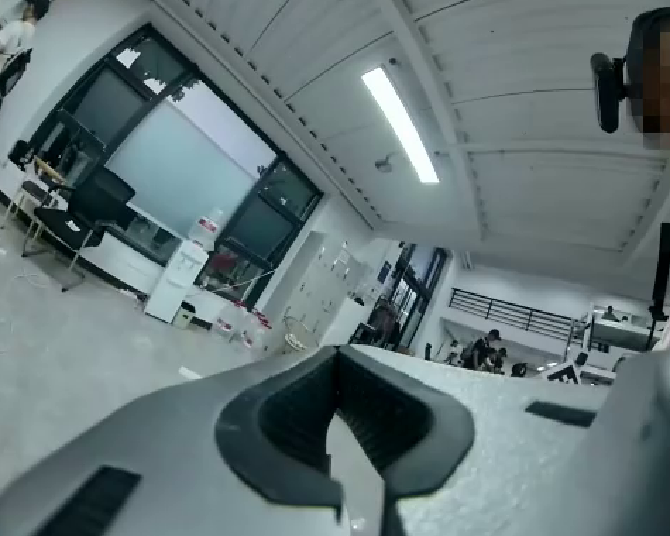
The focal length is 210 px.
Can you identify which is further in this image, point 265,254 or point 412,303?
point 412,303

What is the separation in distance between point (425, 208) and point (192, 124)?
3.448 metres

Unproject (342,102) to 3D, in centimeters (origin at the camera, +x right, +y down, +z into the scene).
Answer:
(8.1, -181.6, 192.4)

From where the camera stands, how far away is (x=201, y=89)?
75.27 inches

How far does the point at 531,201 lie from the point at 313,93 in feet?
9.050

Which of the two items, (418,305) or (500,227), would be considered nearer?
(500,227)

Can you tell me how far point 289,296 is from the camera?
2.703 metres

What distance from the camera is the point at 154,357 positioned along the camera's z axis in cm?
130.9

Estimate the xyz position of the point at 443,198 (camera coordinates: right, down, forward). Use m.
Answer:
(1.470, -0.916, 2.580)

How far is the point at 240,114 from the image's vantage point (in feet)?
7.678

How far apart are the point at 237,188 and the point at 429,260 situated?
5.975 meters

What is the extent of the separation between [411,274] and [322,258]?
3.838 m

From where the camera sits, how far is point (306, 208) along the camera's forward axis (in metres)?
3.451

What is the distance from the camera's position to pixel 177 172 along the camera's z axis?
207.5cm

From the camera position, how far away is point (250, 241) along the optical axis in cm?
295.6

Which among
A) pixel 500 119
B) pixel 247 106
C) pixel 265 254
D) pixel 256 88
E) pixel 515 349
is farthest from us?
pixel 515 349

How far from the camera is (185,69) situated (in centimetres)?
166.7

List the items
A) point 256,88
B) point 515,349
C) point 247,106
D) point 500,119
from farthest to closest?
point 515,349
point 247,106
point 256,88
point 500,119

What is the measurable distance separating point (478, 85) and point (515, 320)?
24.964 feet

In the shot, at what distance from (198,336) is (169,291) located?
1.975ft

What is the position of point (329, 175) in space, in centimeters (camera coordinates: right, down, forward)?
(-8.7, -142.0, 306.9)

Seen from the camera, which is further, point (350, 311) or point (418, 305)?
point (418, 305)

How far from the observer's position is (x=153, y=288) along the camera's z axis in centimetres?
194.1
